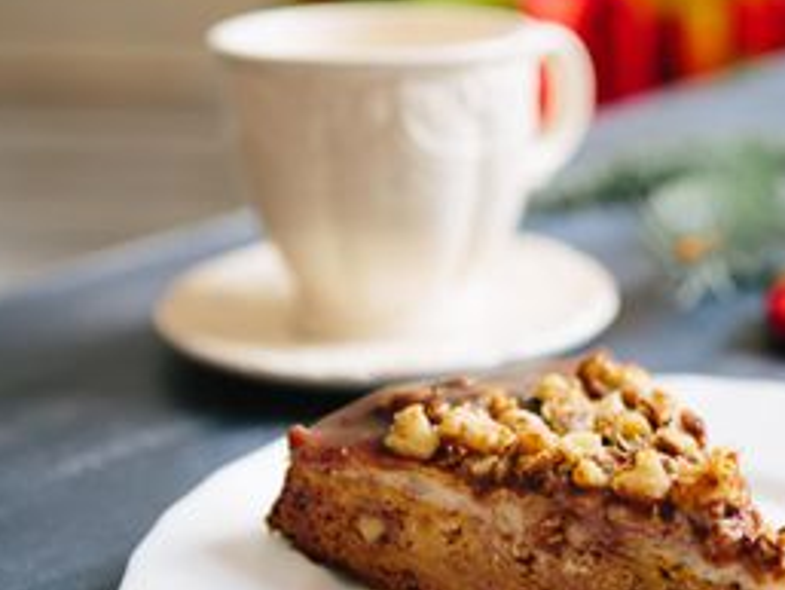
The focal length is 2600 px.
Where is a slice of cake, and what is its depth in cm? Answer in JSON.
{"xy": [557, 518], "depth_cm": 54.2}
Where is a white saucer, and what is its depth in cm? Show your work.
Pixel: (478, 331)
Edge pixels: (160, 331), (618, 307)
Size in pixels = √((618 - 160)² + (331 - 307)²) = 459 px
True size ≈ 12.1 cm
Depth = focal length × true size / size in pixels = 2600 × 12.1 / 459 = 68.5 cm
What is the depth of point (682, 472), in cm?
53.9
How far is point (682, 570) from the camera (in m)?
0.53
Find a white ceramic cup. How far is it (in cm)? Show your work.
Pixel: (395, 148)
Edge pixels: (264, 227), (575, 38)
Size in pixels = √((575 - 264)² + (227 - 38)²) = 364 px
True size ≈ 9.4 cm
Depth = focal length × true size / size in pixels = 2600 × 9.4 / 364 = 67.1 cm
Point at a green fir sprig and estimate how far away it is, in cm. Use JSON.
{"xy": [731, 206], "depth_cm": 79.7}
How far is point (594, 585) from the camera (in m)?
0.54
